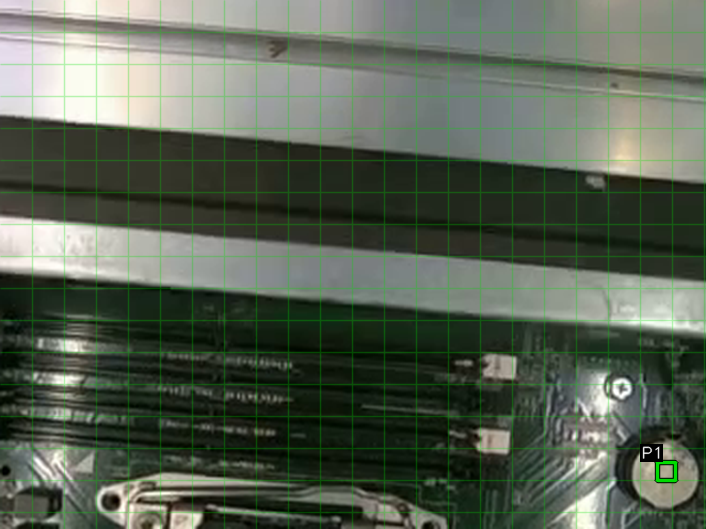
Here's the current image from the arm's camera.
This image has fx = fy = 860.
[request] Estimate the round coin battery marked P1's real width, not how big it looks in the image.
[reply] approx. 0.024 metres
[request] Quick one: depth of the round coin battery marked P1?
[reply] approx. 0.251 metres
